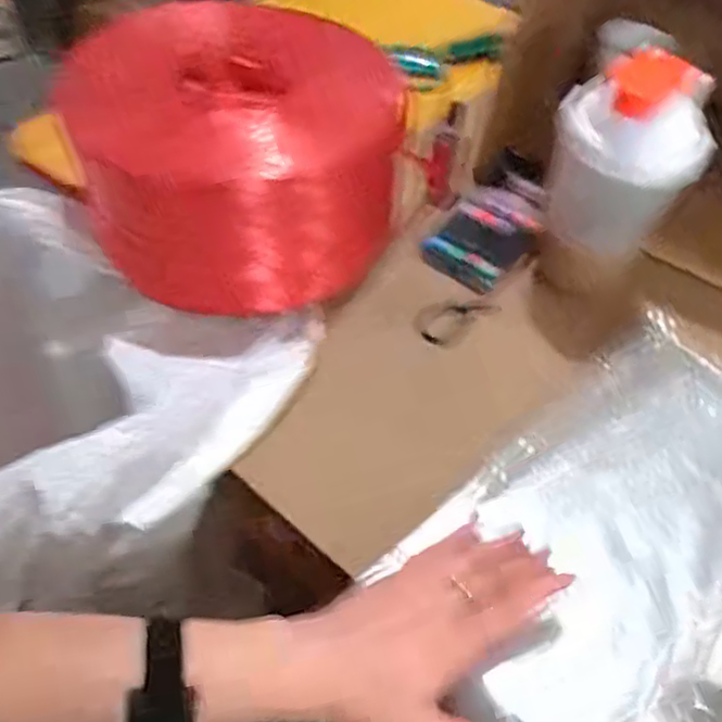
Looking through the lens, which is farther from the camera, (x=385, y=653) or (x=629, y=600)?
(x=629, y=600)

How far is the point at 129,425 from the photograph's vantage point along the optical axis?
1.641 ft

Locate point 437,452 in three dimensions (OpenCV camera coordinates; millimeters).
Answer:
(59, 70, 591)

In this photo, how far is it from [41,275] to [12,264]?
2.4cm

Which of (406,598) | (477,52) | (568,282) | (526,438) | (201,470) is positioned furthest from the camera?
(477,52)

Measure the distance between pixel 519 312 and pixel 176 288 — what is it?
0.28 m

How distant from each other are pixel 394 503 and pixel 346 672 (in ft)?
0.57

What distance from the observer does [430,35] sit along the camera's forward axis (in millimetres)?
1202

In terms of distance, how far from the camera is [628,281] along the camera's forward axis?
2.134ft

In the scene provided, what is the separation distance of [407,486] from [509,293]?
0.591ft

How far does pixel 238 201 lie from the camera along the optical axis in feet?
1.68

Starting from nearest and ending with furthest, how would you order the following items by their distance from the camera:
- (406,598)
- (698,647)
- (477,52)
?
(698,647), (406,598), (477,52)

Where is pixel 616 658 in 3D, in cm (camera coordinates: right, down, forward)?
(16.0, 18.6, 48.1)

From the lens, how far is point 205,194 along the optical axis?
518 mm

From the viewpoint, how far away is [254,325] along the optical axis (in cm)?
58.8

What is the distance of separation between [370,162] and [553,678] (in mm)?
387

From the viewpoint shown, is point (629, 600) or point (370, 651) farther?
point (629, 600)

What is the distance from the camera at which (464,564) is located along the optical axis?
1.537 feet

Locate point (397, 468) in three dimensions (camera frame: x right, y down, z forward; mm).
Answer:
(28, 82, 588)

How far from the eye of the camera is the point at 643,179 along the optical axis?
0.54m

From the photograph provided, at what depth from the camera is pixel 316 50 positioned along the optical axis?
24.09 inches

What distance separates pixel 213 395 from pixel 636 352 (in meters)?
0.33

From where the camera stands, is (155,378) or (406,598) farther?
(155,378)
